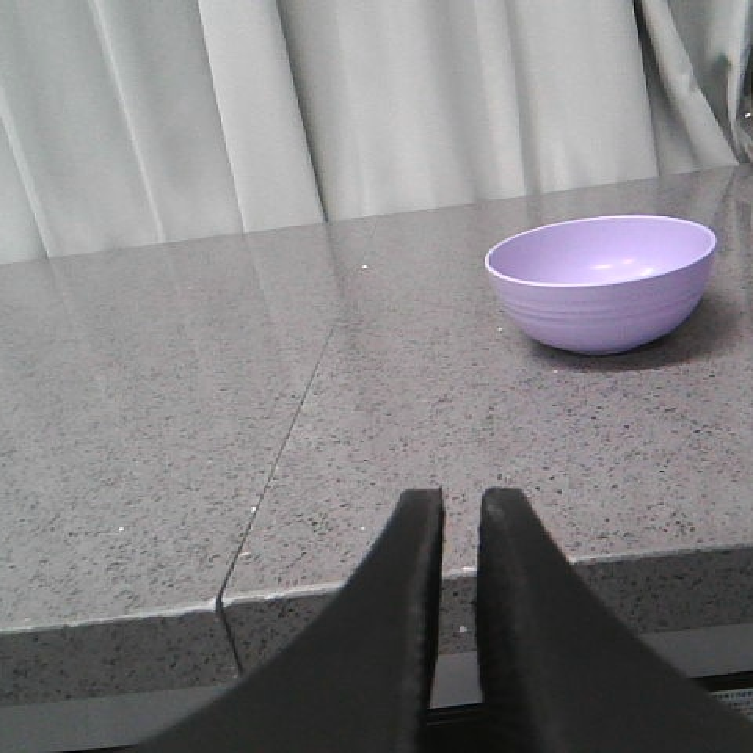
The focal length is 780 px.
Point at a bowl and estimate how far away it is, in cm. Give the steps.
Location: (595, 286)
Endpoints: (496, 291), (706, 279)
Size in pixels = √((706 - 496)² + (291 - 279)²) = 210 px
Real size ≈ 11.5 cm
Depth = focal length · real size / size in pixels = 780 · 11.5 / 210 = 42.7 cm
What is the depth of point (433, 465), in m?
0.371
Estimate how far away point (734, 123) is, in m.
0.865
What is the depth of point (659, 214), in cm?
72.7
